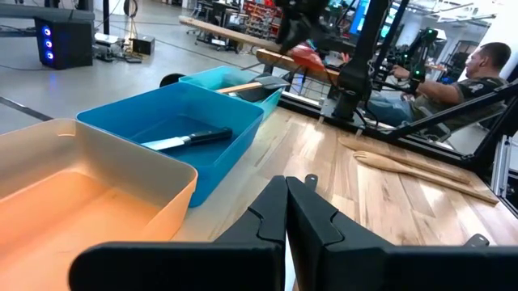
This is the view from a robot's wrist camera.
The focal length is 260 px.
> In a top-bottom mirrored copy of this photo, which side shows the orange bin @ 94,190, left or right?
left
> Which sideways direction, right or left, would not bring the gripper nearer to the knife @ 198,137 as the camera sees it?
right
